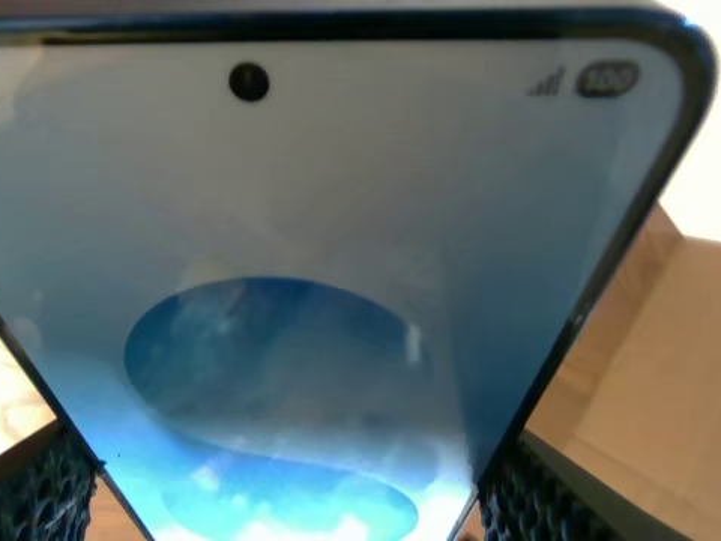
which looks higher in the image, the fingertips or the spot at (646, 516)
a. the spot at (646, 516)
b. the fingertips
b
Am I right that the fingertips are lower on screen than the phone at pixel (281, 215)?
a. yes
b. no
a
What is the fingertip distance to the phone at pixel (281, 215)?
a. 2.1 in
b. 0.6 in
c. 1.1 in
a
